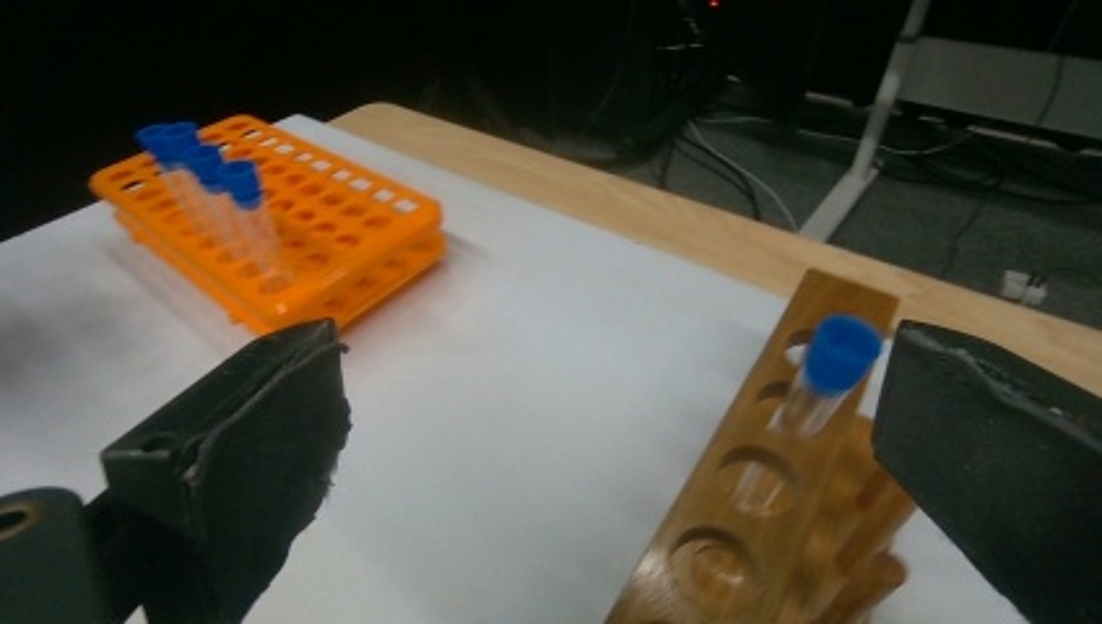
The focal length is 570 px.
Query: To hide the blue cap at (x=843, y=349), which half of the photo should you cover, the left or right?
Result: right
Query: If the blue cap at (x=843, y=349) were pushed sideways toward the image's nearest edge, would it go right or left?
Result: right
